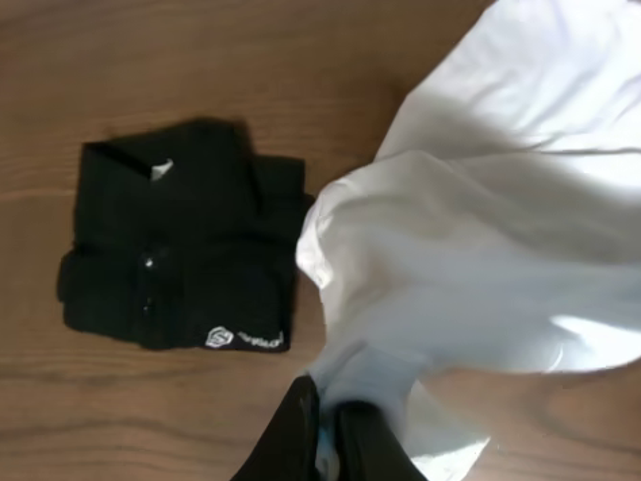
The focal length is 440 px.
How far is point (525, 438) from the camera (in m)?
0.354
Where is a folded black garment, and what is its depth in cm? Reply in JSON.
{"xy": [184, 257], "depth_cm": 37.8}
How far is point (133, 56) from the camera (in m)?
0.478
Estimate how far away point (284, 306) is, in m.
0.371
